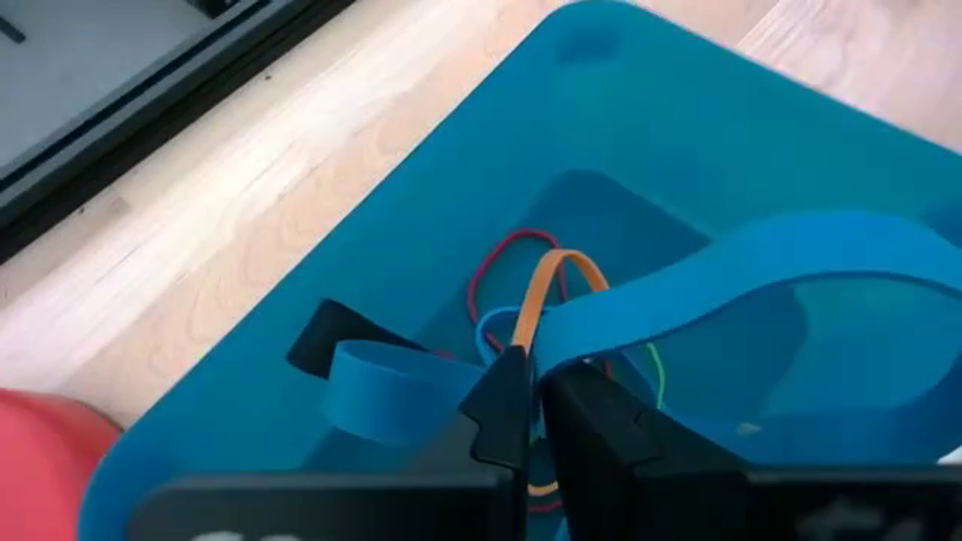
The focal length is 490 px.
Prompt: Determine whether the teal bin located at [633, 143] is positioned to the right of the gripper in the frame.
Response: Yes.

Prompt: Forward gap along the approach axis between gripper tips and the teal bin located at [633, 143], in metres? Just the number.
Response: 0.081

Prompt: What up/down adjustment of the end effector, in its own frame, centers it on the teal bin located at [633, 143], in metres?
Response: up: 0.041

